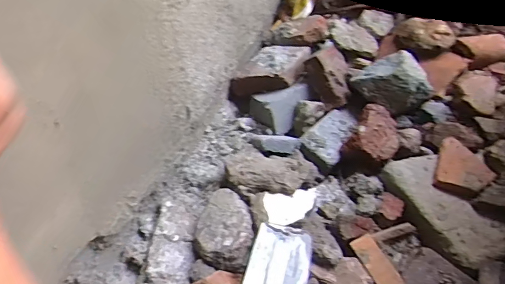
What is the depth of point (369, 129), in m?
0.732
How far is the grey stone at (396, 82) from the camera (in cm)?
78.7
